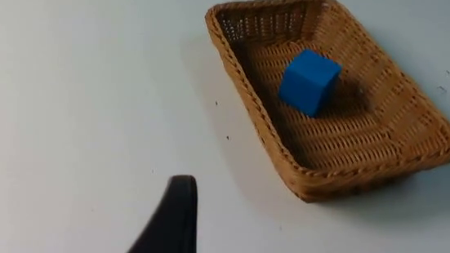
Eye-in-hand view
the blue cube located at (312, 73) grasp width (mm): 58
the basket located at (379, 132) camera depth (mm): 579
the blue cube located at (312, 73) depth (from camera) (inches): 22.3
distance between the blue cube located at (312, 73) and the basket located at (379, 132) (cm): 10.5
